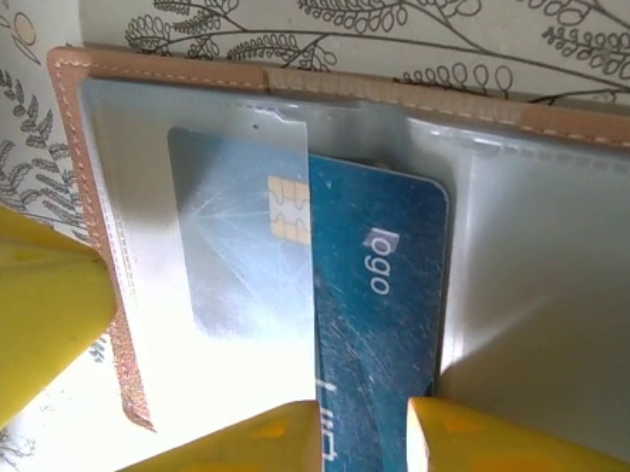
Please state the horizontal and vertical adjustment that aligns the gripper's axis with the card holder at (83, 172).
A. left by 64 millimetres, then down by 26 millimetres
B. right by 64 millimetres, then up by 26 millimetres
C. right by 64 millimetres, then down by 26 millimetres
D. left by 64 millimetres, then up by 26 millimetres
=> D. left by 64 millimetres, then up by 26 millimetres
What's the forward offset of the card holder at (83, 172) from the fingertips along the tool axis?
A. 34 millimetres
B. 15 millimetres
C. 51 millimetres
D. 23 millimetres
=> C. 51 millimetres
